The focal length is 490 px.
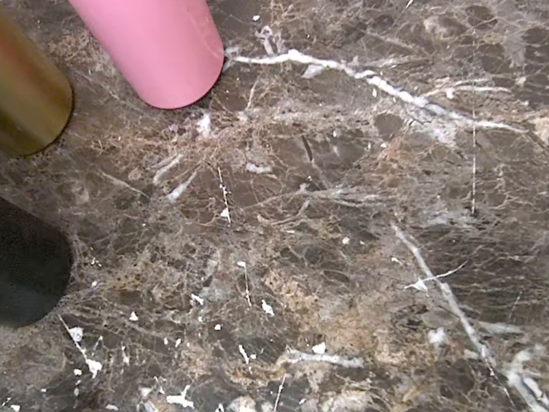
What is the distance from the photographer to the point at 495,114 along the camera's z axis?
0.934ft

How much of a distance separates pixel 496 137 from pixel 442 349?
116 mm

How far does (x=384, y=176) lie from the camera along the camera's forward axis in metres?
0.28

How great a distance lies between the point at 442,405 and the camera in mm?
238

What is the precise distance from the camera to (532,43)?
295 millimetres

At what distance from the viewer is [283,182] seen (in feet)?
0.96

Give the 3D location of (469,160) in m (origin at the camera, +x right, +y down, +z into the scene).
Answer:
(0.109, -0.022, 0.278)

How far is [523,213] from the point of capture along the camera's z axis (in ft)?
0.86

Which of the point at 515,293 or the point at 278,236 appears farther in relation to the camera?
the point at 278,236

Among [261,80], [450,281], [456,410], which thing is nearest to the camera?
[456,410]

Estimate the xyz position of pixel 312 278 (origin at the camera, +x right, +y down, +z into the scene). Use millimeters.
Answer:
(21, 39, 271)

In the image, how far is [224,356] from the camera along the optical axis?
26.5 centimetres

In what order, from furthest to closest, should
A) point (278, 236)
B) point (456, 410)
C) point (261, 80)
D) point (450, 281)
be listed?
1. point (261, 80)
2. point (278, 236)
3. point (450, 281)
4. point (456, 410)

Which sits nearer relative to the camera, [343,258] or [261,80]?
[343,258]

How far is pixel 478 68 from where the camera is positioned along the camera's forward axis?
296 mm

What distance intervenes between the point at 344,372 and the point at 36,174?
0.759 feet

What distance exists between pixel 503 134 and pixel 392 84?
0.07 metres

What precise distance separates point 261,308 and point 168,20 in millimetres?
150

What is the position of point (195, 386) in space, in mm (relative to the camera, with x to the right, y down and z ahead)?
(-43, 94, 262)

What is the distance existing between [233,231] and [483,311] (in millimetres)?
143

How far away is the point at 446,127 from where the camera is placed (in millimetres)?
287

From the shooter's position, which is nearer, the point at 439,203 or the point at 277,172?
the point at 439,203
